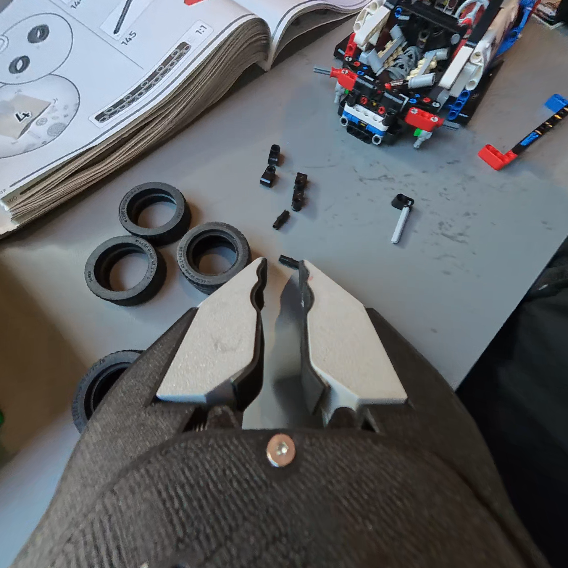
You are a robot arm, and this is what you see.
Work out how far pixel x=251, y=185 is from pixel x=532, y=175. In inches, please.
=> approx. 9.5 in
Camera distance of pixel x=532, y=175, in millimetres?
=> approx. 207 mm
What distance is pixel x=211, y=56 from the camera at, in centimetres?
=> approx. 17.5 cm
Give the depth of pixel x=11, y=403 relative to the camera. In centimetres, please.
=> approx. 13.0 cm
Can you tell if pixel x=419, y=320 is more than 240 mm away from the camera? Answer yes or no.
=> no
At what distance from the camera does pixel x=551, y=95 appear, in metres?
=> approx. 0.242 m
